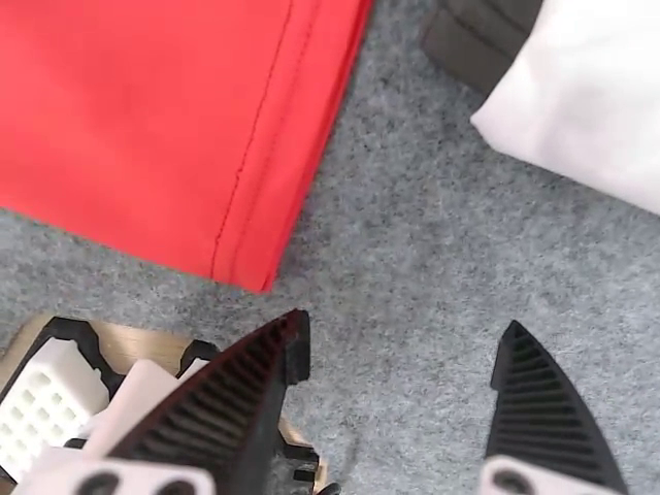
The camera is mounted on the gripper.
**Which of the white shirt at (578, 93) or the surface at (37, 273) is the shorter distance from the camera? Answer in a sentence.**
The nearer to the camera, of the white shirt at (578, 93) and the surface at (37, 273), is the white shirt at (578, 93).

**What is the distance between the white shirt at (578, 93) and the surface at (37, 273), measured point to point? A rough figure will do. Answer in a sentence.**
The white shirt at (578, 93) and the surface at (37, 273) sit about 7 inches from each other.

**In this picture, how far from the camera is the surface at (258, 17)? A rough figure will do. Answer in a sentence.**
The estimated depth of the surface at (258, 17) from the camera is 5 inches.

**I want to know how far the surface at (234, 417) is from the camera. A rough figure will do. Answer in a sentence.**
The surface at (234, 417) lies at roughly 4 inches from the camera.

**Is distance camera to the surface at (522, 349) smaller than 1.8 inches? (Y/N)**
N

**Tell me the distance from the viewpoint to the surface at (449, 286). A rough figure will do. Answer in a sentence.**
The range from the camera to the surface at (449, 286) is 6 inches.

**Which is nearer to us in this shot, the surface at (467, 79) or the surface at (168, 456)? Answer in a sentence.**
Between the surface at (467, 79) and the surface at (168, 456), the one closer to the camera is the surface at (168, 456).

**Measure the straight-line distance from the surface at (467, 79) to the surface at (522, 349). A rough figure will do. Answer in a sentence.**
The distance separating the surface at (467, 79) and the surface at (522, 349) is roughly 3 inches.

